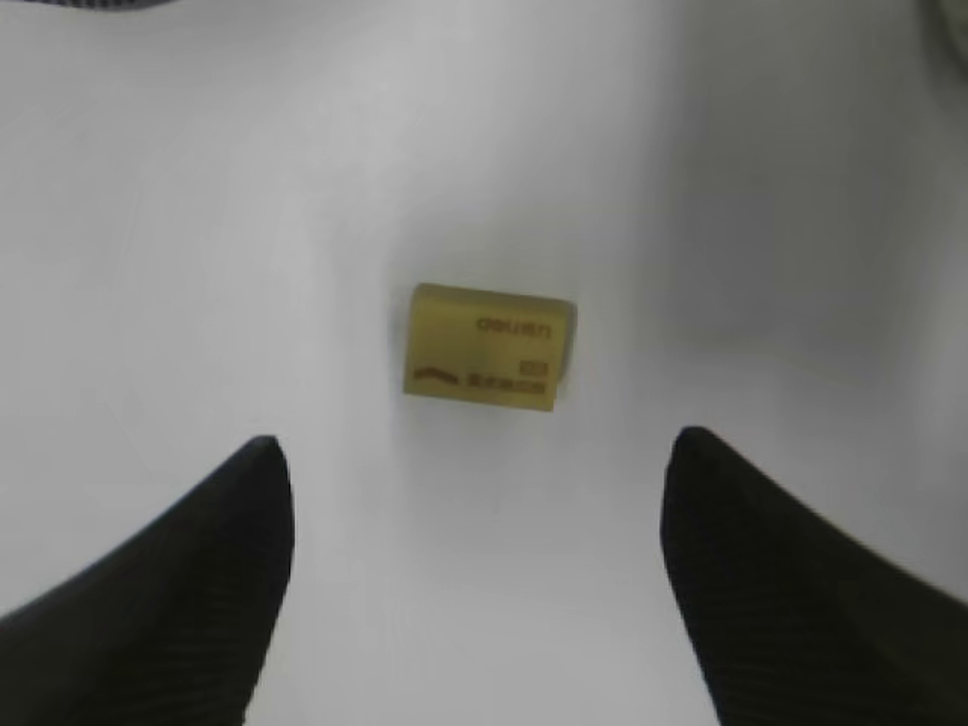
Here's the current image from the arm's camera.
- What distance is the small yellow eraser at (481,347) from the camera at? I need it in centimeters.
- 15 centimeters.
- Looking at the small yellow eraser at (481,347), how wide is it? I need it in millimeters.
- 31 millimeters.
